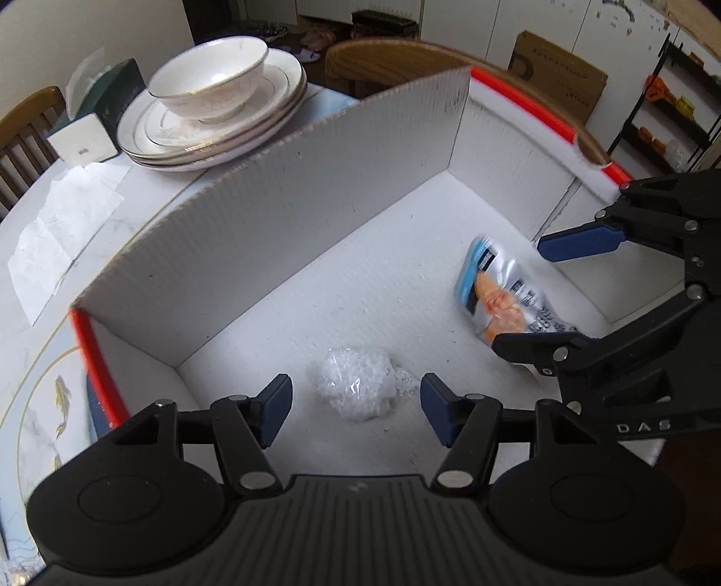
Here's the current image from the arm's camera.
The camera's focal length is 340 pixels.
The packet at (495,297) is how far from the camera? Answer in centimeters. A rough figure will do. 20
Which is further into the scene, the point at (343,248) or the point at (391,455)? point at (343,248)
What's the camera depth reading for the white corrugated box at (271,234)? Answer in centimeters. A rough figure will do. 19
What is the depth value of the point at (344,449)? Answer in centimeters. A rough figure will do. 19
